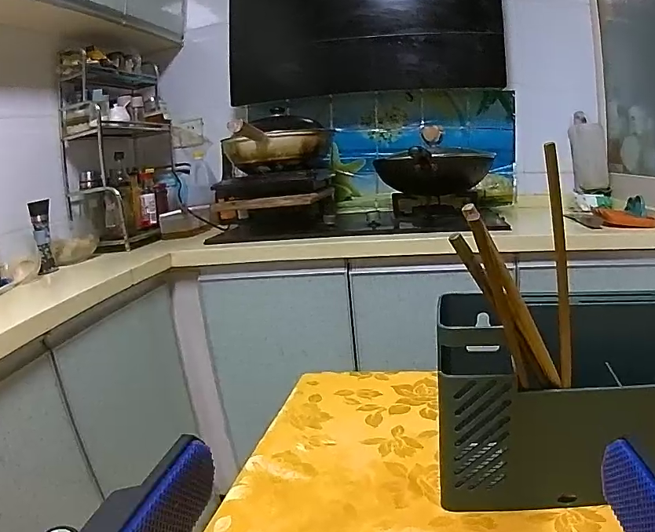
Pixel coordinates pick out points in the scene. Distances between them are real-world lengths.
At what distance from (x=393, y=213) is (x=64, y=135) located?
0.99 metres

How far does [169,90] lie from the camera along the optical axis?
161.5 cm

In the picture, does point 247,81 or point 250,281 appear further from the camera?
point 247,81

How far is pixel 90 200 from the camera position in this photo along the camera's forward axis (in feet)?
4.17

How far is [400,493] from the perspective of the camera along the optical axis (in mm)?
378

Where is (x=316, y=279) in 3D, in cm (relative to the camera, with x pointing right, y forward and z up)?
(-2.5, 106.8, -3.0)

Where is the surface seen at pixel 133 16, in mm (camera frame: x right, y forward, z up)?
(-616, 1255, 759)

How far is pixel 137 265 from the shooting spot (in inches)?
39.32

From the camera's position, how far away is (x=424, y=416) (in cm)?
50.0

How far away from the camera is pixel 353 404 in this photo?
1.790 ft

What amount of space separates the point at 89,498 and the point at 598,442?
843mm

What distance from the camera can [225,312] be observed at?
3.722ft

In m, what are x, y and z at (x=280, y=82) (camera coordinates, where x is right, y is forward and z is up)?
(-0.156, 1.413, 0.562)

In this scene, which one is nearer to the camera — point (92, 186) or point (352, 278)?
point (352, 278)

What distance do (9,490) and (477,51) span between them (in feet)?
4.97

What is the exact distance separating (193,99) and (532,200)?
120.6 centimetres

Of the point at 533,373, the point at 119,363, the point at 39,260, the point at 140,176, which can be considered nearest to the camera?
the point at 533,373

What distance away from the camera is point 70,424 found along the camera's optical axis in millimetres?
738

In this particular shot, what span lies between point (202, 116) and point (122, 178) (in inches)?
16.02

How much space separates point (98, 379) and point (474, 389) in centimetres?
76.7

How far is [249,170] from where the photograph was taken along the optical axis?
4.231 ft

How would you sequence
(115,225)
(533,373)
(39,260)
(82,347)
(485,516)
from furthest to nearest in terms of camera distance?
1. (115,225)
2. (39,260)
3. (82,347)
4. (485,516)
5. (533,373)

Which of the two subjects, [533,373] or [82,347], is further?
[82,347]
